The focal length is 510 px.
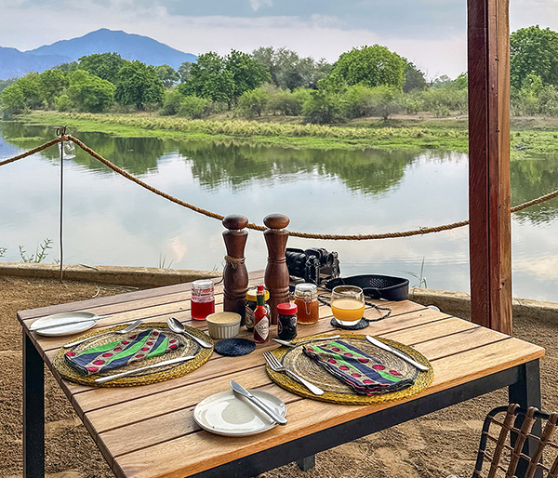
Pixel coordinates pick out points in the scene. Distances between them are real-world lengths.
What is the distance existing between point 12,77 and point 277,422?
22.2 feet

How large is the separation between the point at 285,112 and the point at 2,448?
4983mm

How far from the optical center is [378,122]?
532 centimetres

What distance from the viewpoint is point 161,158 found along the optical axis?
9445 mm

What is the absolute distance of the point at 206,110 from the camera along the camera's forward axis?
6199mm

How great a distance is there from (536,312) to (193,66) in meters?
4.79

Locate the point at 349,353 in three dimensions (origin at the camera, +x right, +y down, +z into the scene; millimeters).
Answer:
(152, 248, 1102)

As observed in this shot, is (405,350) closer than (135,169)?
Yes

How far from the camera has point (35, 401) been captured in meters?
1.35

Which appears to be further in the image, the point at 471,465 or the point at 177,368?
the point at 471,465

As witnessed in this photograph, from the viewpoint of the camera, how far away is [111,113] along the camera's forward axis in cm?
627

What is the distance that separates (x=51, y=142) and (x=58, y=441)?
1.96 metres

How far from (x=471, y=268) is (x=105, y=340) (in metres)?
1.55

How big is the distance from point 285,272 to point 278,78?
17.4ft

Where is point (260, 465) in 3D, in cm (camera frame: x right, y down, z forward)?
(-3, 35, 79)

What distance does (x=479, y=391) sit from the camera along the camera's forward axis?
1.04 m

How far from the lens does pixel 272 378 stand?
3.30 feet

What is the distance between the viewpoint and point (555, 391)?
2154mm

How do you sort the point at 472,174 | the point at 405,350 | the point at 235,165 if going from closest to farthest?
the point at 405,350, the point at 472,174, the point at 235,165

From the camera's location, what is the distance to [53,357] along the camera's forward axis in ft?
3.67

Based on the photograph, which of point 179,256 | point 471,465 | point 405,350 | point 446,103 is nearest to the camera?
point 405,350

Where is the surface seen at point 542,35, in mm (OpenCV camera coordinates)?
(2235, -1722, 4320)

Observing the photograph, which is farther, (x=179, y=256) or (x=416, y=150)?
(x=179, y=256)
